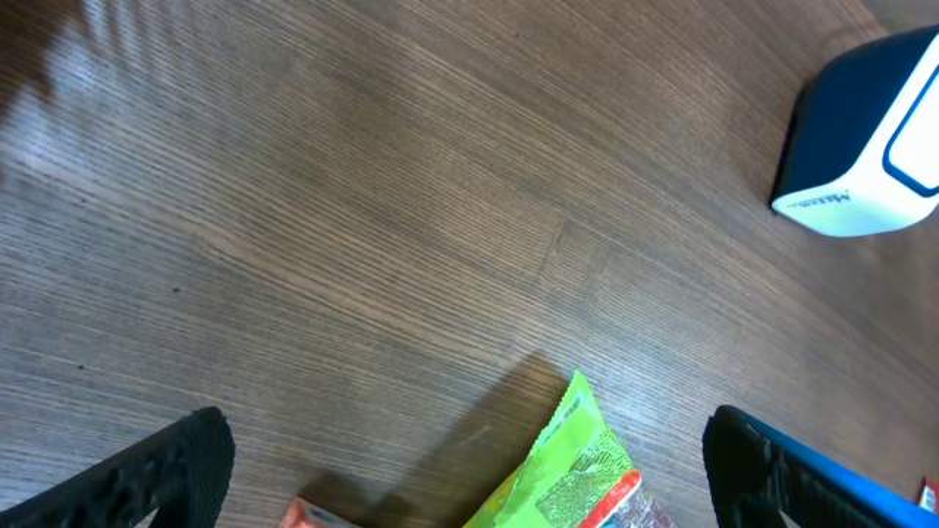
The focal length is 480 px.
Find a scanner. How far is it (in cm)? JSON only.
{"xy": [866, 147], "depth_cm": 28.5}
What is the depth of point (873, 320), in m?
0.406
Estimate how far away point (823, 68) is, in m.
0.335
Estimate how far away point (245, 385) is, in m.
0.215
